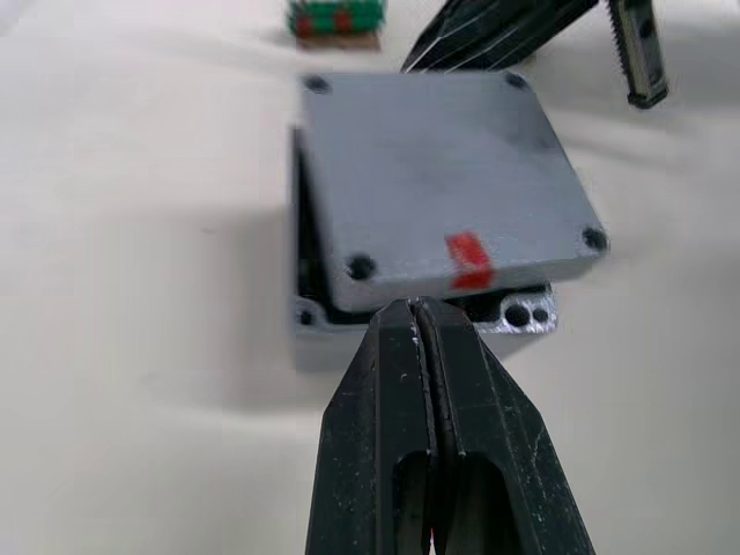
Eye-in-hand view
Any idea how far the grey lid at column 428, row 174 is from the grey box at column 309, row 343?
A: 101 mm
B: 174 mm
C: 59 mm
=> C
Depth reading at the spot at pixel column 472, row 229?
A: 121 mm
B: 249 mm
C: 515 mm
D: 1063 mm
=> A
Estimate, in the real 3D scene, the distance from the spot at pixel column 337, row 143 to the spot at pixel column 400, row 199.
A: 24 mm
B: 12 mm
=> A
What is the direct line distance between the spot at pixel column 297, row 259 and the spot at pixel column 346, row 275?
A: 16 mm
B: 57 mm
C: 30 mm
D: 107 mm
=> C
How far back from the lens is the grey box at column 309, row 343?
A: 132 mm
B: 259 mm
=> A
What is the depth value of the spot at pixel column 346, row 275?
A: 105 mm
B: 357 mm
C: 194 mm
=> A
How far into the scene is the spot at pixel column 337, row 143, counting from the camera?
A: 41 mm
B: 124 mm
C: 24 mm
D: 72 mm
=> B
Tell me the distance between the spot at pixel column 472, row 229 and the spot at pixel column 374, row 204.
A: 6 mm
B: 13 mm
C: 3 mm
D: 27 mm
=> D
